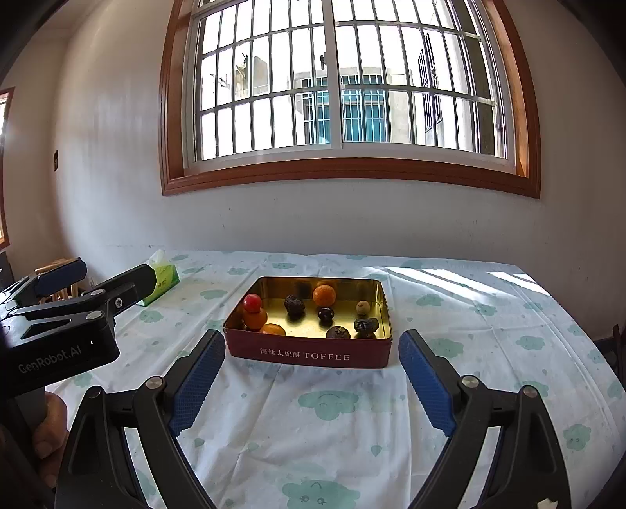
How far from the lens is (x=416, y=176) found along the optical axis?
0.659 m

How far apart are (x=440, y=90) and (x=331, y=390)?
109.3 centimetres

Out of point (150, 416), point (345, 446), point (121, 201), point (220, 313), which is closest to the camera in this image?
point (150, 416)

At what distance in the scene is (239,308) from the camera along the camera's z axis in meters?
0.377

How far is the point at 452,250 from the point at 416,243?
134 millimetres

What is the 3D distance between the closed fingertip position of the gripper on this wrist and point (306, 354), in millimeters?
189

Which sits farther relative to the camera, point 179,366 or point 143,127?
point 143,127

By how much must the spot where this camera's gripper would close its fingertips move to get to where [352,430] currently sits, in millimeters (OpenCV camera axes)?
(43, 138, 83)

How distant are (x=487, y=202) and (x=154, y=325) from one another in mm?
980

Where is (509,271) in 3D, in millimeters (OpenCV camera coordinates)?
(576, 15, 528)

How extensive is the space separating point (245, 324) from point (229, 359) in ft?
0.246

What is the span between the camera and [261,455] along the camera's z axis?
0.184 m

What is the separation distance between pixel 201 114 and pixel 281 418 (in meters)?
1.288

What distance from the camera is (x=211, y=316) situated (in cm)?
42.6

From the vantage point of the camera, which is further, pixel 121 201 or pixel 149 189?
pixel 121 201

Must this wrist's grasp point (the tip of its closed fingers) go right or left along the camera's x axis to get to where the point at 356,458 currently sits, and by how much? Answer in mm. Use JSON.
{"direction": "right", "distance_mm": 43}

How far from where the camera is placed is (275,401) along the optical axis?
254 mm

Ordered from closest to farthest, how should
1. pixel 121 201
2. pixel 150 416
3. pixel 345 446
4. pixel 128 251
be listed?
1. pixel 150 416
2. pixel 345 446
3. pixel 121 201
4. pixel 128 251

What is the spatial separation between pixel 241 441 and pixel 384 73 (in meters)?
1.168

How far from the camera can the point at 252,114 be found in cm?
91.6

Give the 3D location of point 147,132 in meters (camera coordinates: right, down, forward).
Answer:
(-0.780, -0.636, 0.812)

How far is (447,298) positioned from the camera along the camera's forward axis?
1.463 ft

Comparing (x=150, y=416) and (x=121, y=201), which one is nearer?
(x=150, y=416)

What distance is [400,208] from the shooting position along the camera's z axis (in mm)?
716

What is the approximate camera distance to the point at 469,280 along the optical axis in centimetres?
50.8

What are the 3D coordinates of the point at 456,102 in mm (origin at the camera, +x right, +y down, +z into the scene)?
(598, -678, 689)

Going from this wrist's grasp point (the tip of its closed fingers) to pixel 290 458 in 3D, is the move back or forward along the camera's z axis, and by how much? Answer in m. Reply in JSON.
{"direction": "forward", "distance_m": 0.054}
